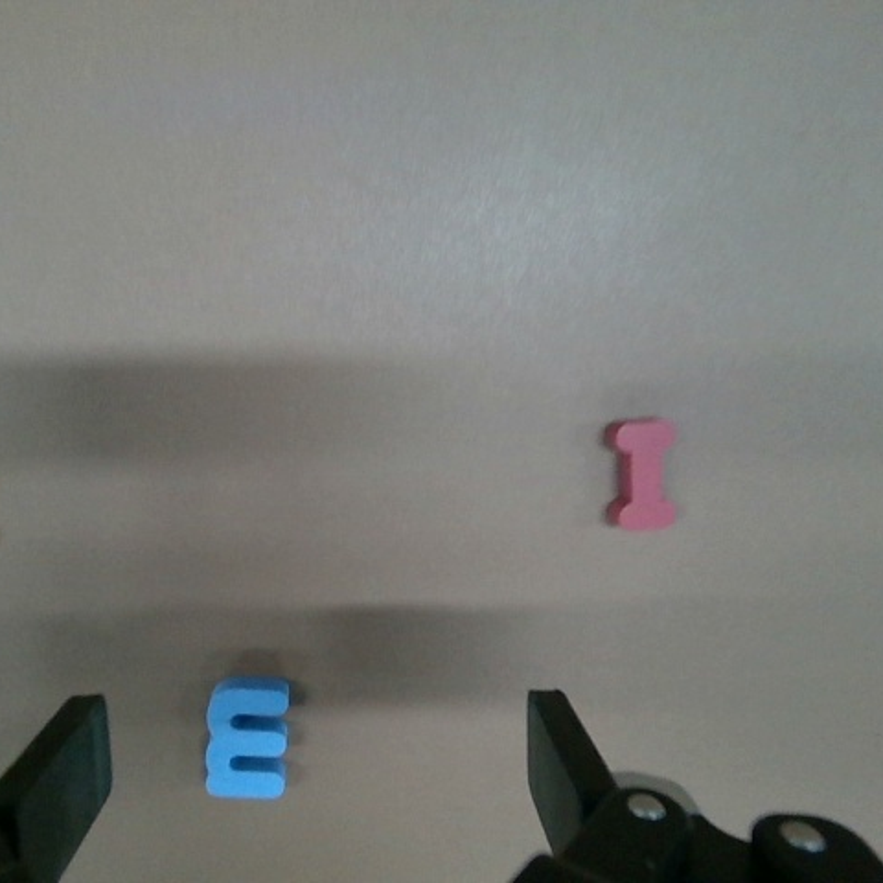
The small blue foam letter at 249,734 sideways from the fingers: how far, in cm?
Left: 2.4 cm
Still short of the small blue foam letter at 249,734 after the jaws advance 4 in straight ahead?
No
